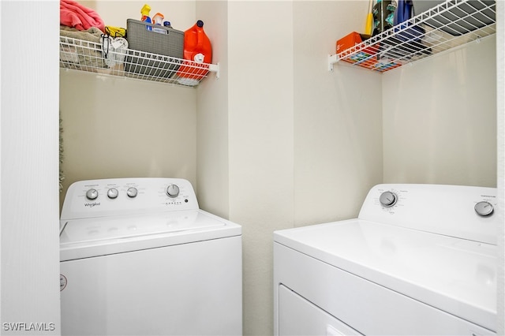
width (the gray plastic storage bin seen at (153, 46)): 0.25 metres
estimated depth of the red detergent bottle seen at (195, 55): 1.44 metres
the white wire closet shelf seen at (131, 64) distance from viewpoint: 1.42 metres
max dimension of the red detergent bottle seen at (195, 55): 0.29 metres
